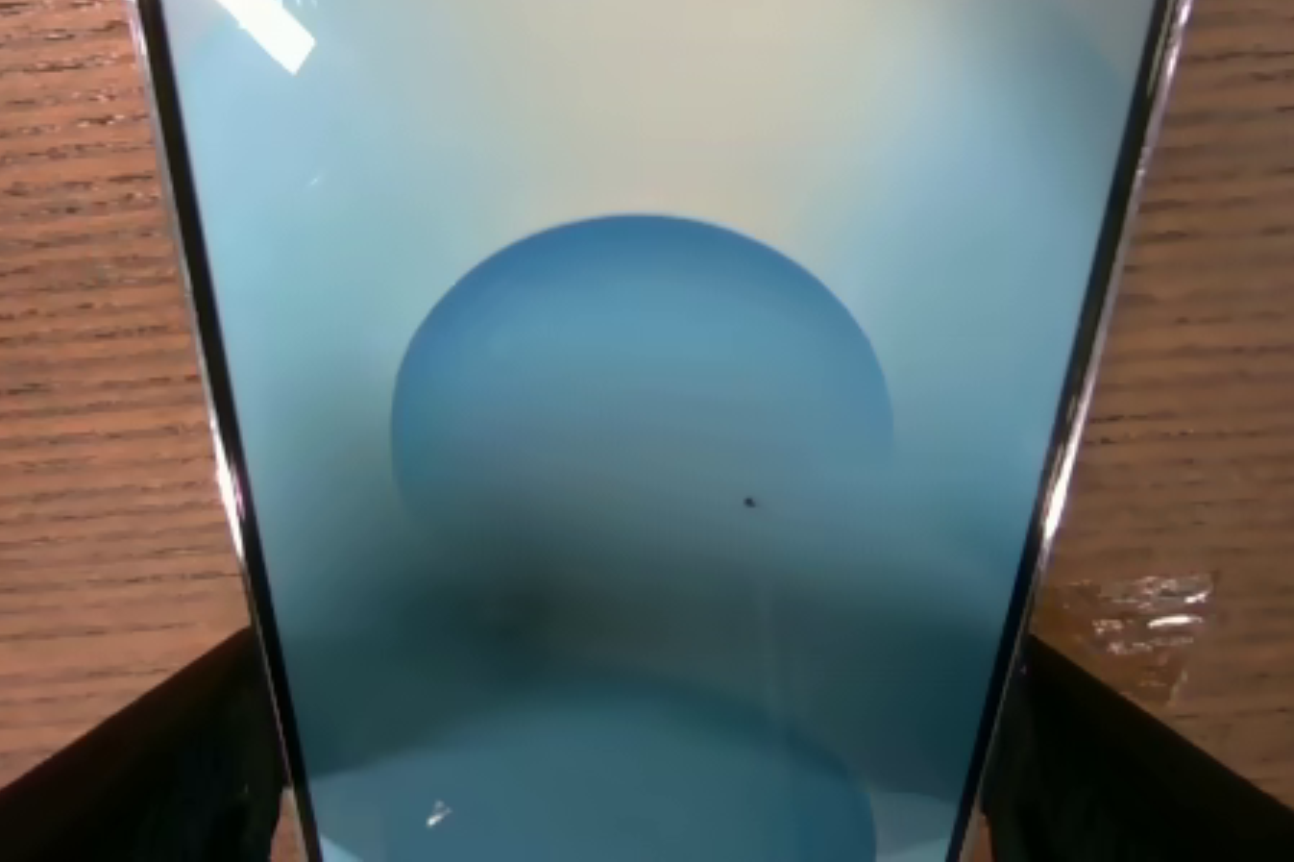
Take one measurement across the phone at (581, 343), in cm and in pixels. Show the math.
True size ≈ 7.2 cm
Endpoints: (200, 343), (1096, 343)
Size in pixels = 1096 − 200 = 896 px
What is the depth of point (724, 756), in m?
0.092
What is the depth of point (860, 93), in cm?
6.7
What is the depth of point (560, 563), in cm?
8.3
